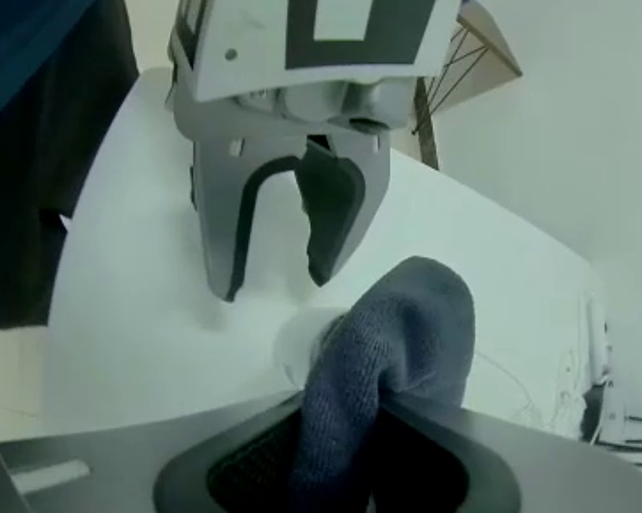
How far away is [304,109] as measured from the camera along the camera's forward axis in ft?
0.312

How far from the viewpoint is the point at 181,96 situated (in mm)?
88

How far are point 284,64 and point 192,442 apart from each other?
0.333ft

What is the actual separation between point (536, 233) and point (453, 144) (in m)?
1.015

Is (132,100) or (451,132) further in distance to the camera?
(451,132)

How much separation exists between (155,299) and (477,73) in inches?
65.47

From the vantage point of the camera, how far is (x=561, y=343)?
43.1 centimetres

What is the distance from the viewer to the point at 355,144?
131mm

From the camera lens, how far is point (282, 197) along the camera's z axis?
25.6 cm

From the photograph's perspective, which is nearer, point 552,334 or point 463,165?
point 552,334

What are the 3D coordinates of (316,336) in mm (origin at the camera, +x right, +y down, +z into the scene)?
(-5, 73, 240)

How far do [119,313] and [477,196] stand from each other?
486mm

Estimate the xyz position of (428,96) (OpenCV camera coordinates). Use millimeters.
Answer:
(655, -1010, 1459)

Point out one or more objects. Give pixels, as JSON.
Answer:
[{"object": "cloth", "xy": [378, 331]}]

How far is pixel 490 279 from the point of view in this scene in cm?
36.1

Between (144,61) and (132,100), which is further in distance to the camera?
(144,61)

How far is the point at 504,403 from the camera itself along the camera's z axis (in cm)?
32.3

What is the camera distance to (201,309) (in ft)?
0.681
